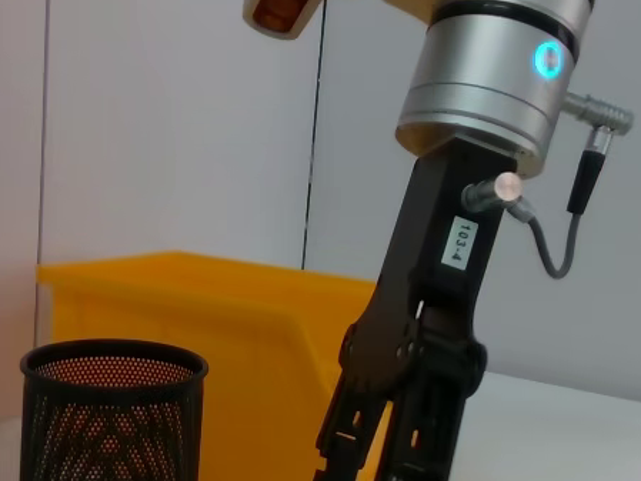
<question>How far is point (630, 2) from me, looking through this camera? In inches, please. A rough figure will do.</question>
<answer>32 in</answer>
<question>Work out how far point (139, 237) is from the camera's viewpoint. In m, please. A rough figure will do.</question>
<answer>0.70 m</answer>
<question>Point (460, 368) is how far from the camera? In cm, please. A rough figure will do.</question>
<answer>32 cm</answer>
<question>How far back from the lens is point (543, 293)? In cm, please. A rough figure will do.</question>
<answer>86 cm</answer>
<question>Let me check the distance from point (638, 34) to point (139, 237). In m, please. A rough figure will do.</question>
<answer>0.48 m</answer>
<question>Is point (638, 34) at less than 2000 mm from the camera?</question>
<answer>yep</answer>
